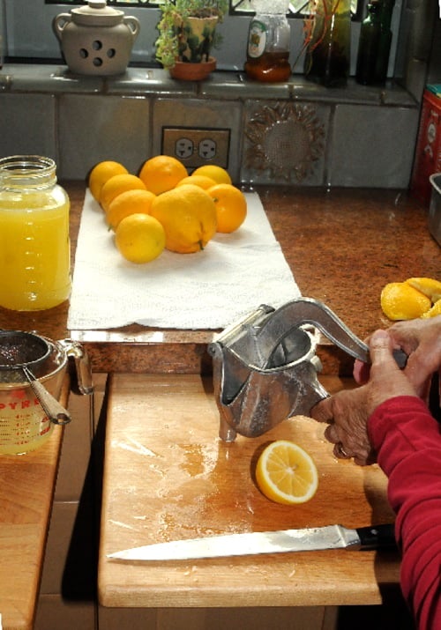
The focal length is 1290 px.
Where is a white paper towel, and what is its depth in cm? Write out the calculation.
Position in the image: (177, 278)
Edge pixels: (73, 285), (290, 271)
Apparent span = sqrt((290 - 73)**2 + (285 - 271)**2) = 217 px
Real span ~ 28.7 cm
Distance = focal length * real span / apparent span = 1290 * 28.7 / 217 = 170.6 cm
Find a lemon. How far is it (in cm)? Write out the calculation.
Position in the image: (185, 218)
Edge pixels: (175, 188), (198, 251)
Apparent span = sqrt((198 - 175)**2 + (251 - 188)**2) = 67 px
Real span ~ 9.1 cm
Distance = focal length * real span / apparent span = 1290 * 9.1 / 67 = 175.2 cm
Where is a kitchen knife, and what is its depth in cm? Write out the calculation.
Position in the image: (266, 542)
Edge pixels: (108, 555), (393, 537)
Apparent span = sqrt((393 - 108)**2 + (555 - 537)**2) = 286 px
Real span ~ 29.4 cm
Distance = focal length * real span / apparent span = 1290 * 29.4 / 286 = 132.6 cm
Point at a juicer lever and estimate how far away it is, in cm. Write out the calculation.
Position in the image: (329, 328)
Edge pixels: (283, 305), (405, 365)
Apparent span = sqrt((405 - 283)**2 + (365 - 305)**2) = 136 px
Real span ~ 15.0 cm
Distance = focal length * real span / apparent span = 1290 * 15.0 / 136 = 142.3 cm
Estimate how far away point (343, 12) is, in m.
2.054
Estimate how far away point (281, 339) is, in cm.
145.9
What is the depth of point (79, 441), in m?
1.691
